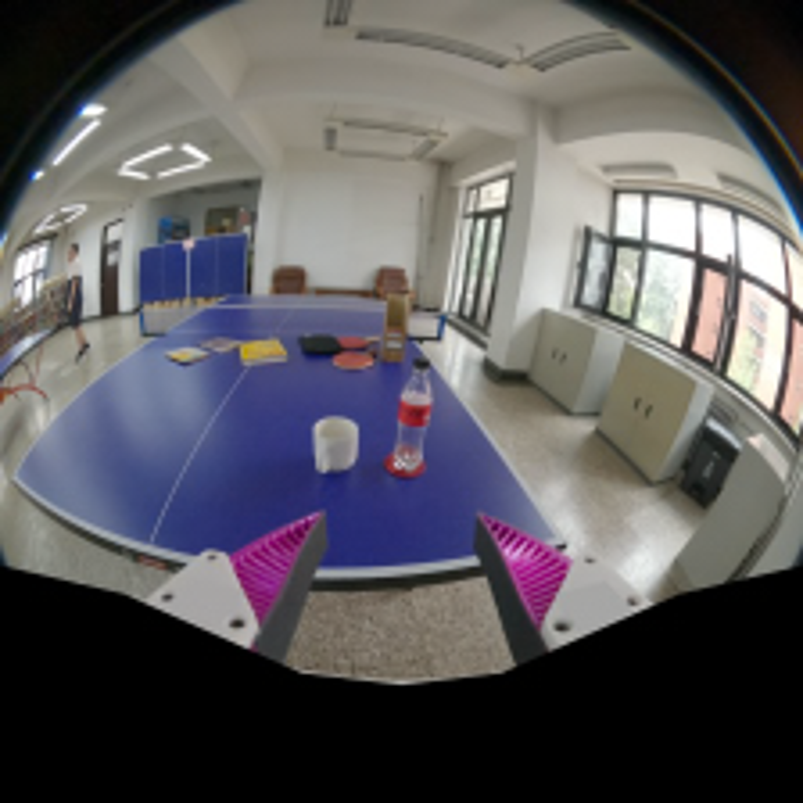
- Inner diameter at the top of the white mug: 8 centimetres
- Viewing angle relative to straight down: 65°
